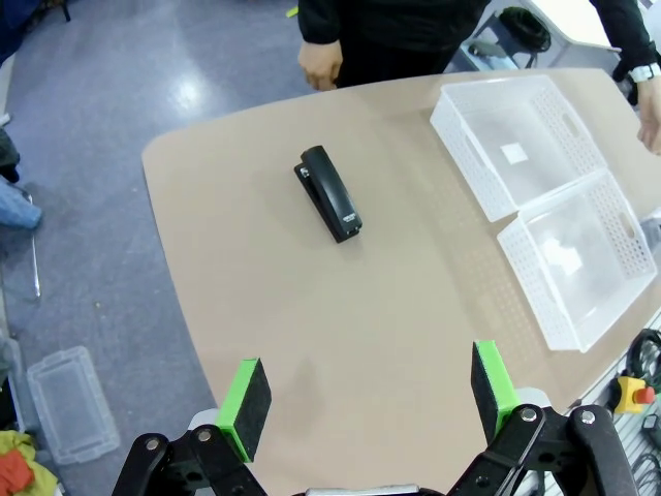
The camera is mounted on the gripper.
<question>I'd like to know how much farther pixel <35, 362> is than pixel <294, 366> from where the camera is.</question>
<answer>Just about 673 millimetres.</answer>
<question>How far away from the viewer does pixel <545, 219> sit?</question>
<answer>Approximately 552 millimetres.</answer>
<question>Guess how far pixel <459, 323> is from the lens.</question>
<answer>I'd say 469 millimetres.</answer>
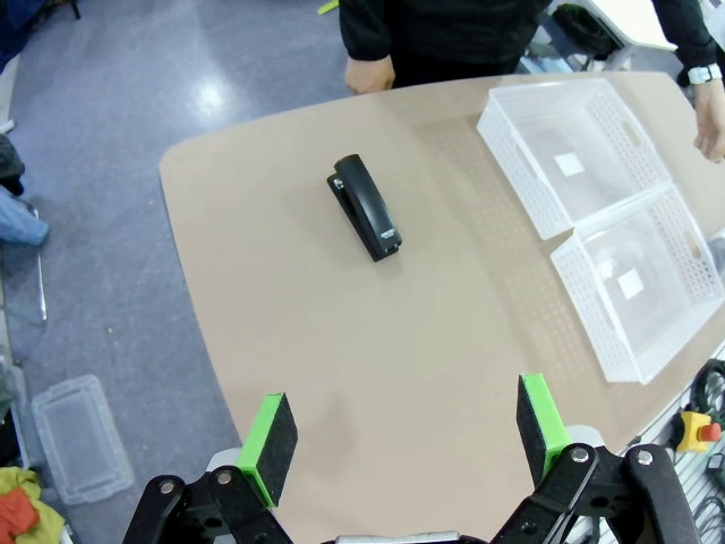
<question>I'd like to know how much farther pixel <610, 262> is than pixel <202, 288> from where the camera is.</question>
<answer>Just about 110 millimetres.</answer>
<question>How far away from the viewer does pixel <274, 340> sit?</question>
<answer>Approximately 422 millimetres.</answer>
<question>Guess how far pixel <627, 84> is from the lens.</question>
<answer>I'd say 707 millimetres.</answer>
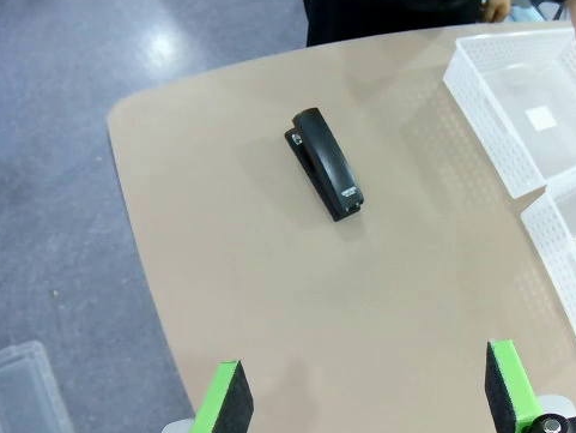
<question>I'd like to know how much farther pixel <29, 32> is than pixel <2, 430> from where the camera is.</question>
<answer>Just about 580 millimetres.</answer>
<question>How far away from the viewer does pixel <302, 199> sit?</question>
<answer>Approximately 472 millimetres.</answer>
<question>Guess how far pixel <286, 139> is from the lens.</question>
<answer>I'd say 492 millimetres.</answer>
